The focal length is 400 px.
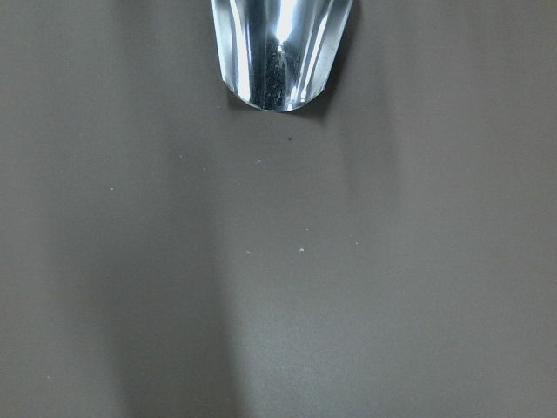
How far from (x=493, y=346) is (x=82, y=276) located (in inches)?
11.87

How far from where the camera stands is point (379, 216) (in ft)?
0.94

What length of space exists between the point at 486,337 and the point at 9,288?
0.35 meters

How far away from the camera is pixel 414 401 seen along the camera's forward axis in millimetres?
294

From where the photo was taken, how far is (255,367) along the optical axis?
29.3 centimetres

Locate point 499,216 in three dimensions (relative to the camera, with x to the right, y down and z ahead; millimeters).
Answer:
(157, 6, 287)

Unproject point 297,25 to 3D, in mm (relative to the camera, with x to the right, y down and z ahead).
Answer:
(11, -115, 255)

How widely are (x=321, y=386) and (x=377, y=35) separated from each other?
0.25m

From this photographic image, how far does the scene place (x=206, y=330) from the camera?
0.29m

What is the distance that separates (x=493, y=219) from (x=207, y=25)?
245 mm

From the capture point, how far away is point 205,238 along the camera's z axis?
0.29 meters

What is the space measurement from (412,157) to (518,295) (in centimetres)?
12.7

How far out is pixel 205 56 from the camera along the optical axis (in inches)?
11.12

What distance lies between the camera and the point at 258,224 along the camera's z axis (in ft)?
0.94

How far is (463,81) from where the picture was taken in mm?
283

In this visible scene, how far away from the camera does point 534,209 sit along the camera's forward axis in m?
0.29

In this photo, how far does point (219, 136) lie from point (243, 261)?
0.09m

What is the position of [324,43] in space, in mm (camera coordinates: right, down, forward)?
(28, -104, 253)
